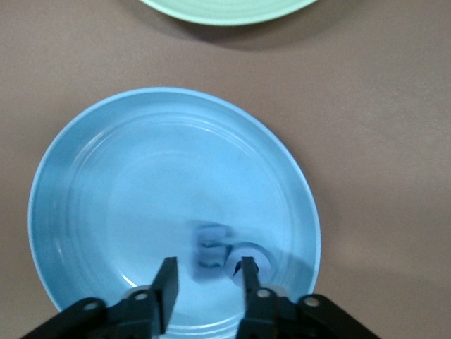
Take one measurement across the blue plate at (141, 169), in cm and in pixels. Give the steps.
Actual size: about 20.4 cm
Edge pixels: (27, 213), (317, 213)
Apparent size = 317 - 27 = 290 px
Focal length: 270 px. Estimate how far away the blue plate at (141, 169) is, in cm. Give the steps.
Depth = focal length * actual size / apparent size = 270 * 20.4 / 290 = 19.0 cm
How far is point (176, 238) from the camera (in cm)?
20.9
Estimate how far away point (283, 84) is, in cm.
18.7
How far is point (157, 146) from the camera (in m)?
0.199
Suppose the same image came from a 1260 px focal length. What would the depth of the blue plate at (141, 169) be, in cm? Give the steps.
Depth = focal length * actual size / apparent size = 1260 * 20.4 / 290 = 88.6 cm
